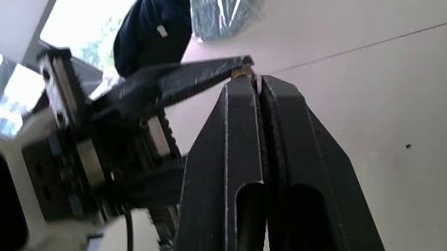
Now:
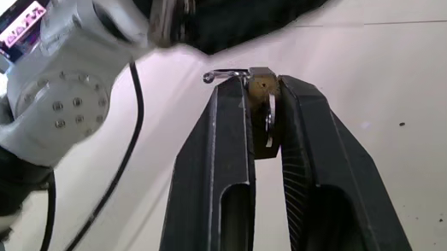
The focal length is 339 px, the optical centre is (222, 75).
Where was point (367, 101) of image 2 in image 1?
[368, 128]
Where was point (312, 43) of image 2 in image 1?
[305, 82]
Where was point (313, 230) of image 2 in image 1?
on the gripper
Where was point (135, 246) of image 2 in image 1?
out of view
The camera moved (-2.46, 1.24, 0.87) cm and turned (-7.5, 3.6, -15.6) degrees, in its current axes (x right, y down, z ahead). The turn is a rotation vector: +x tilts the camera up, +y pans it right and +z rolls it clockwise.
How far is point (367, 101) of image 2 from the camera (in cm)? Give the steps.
Match in image 1: (368, 128)
Lens distortion: small
With the camera's turn undone = (368, 128) rotated by (7.5, -3.6, 15.6) degrees = (328, 116)
Disparity in x = 328 − 367 = -39 px
Pixels from centre = 328 − 222 = 106 px
Depth = (focal length × move right − pixels from centre × move ahead) / disparity = (339 × (-2.46) − 106 × 0.87) / (-39) = (-833.94 − 92.22) / (-39) = -926.16 / (-39) = 23.7 cm
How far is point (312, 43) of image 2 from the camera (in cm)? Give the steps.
Match in image 1: (305, 82)
Lens distortion: small
With the camera's turn undone = (305, 82) rotated by (7.5, -3.6, 15.6) degrees = (284, 57)
Disparity in x = 284 − 312 = -28 px
Pixels from centre = 284 − 222 = 62 px
Depth = (focal length × move right − pixels from centre × move ahead) / disparity = (339 × (-2.46) − 62 × 0.87) / (-28) = (-833.94 − 53.94) / (-28) = -887.88 / (-28) = 31.7 cm
